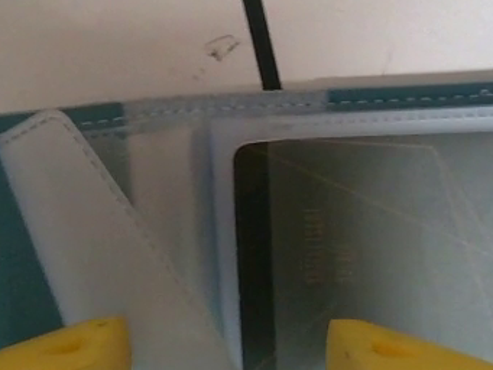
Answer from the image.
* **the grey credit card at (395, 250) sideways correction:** right: 3 cm
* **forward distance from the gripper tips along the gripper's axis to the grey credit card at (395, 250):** 2 cm
